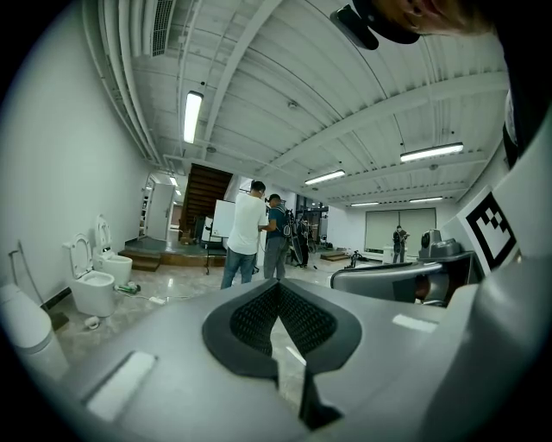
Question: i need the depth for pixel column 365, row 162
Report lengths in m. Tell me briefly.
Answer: It's about 2.56 m away.

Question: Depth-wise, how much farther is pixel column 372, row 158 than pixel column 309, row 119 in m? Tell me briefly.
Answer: Estimated 0.61 m.

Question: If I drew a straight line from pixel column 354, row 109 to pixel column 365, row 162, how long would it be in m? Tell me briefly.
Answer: 1.57 m

